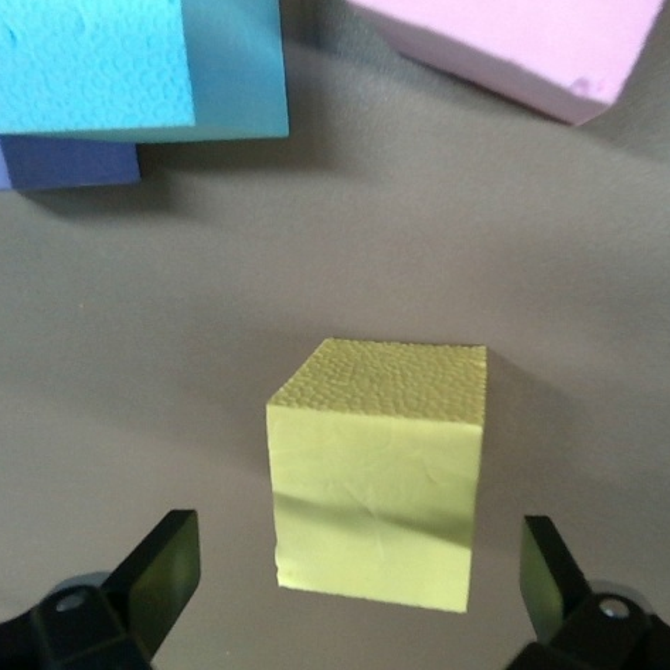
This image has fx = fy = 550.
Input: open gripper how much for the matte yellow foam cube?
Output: 5.9 centimeters.
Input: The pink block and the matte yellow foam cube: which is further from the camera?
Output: The matte yellow foam cube.
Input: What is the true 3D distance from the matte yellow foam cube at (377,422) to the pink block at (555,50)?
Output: 9.8 centimeters.
